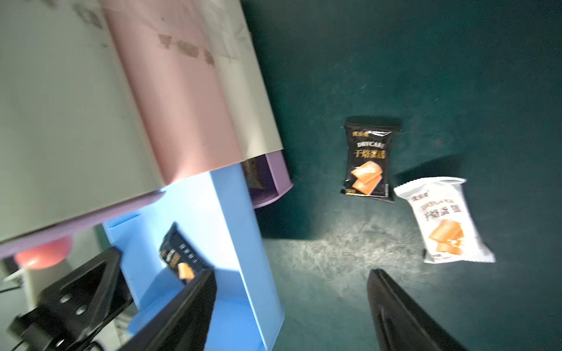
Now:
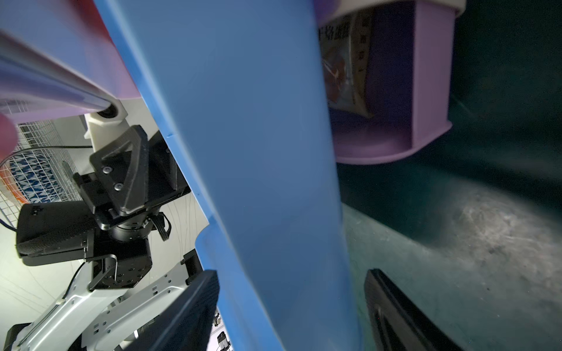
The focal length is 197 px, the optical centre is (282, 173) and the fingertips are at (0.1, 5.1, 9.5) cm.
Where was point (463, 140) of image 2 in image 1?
[300, 189]
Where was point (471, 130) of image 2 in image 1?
[301, 184]
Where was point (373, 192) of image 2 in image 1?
[272, 224]
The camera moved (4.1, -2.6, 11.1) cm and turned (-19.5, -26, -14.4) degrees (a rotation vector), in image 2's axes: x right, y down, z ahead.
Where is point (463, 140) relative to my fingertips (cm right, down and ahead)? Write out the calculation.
In image 1: (300, 189)
Lens distortion: small
Without the rotation = (300, 189) rotated by (19.5, 26, 14.4) degrees = (407, 135)
Disparity in x = 407 - 463 = -56 px
Pixels from centre = 407 - 282 = 125 px
Depth = (focal length · move right - pixels from centre · move ahead) / disparity = (197 · 4.1 - 125 · 11.1) / (-56) = (807.7 - 1387.5) / (-56) = -579.8 / (-56) = 10.4 cm
Right of the camera = (x - centre x) · depth / focal length = (463 - 282) · 10.4 / 197 = 9.6 cm
Down from the camera = (y - centre y) · depth / focal length = (140 - 173) · 10.4 / 197 = -1.7 cm
From the fingertips = (right, down, depth) - fingertips = (9.6, -1.7, 10.4) - (0.1, 5.1, 9.5) = (9.5, -6.8, 0.9) cm
Is that point where the fingertips would close? no
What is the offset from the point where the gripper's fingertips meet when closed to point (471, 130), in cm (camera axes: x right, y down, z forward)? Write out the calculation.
In image 1: (301, 184)
Lens distortion: small
Without the rotation = (301, 184) rotated by (19.5, 26, 14.4) degrees = (411, 130)
Disparity in x = 411 - 471 = -60 px
Pixels from centre = 411 - 282 = 129 px
Depth = (focal length · move right - pixels from centre · move ahead) / disparity = (197 · 4.1 - 129 · 11.1) / (-60) = (807.7 - 1431.9) / (-60) = -624.2 / (-60) = 10.4 cm
Right of the camera ≈ 10.0 cm
Down from the camera ≈ -2.1 cm
From the fingertips = (right, down, depth) - fingertips = (10.0, -2.1, 10.4) - (0.1, 5.1, 9.5) = (9.9, -7.2, 0.9) cm
Is that point where the fingertips would close? no
